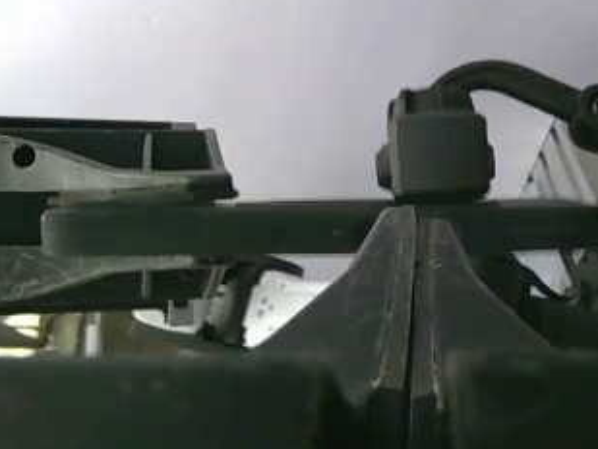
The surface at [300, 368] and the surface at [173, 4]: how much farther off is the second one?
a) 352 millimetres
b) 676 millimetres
b)
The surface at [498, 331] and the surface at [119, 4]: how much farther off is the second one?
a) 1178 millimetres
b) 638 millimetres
b)
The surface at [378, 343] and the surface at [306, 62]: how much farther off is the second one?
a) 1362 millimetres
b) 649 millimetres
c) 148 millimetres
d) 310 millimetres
b)
